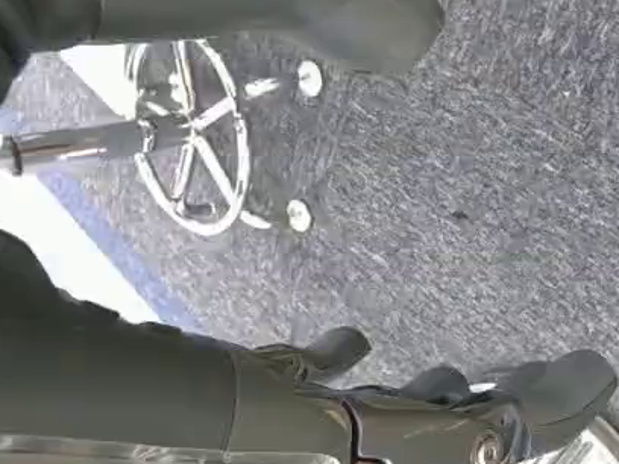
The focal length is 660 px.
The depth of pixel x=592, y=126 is 56 cm.
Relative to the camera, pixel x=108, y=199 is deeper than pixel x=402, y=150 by 60 cm.
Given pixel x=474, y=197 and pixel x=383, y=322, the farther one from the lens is pixel x=383, y=322.
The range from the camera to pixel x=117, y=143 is 87 cm.
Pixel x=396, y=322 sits 85 cm from the camera.
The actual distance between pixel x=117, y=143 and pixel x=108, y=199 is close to 50 cm.
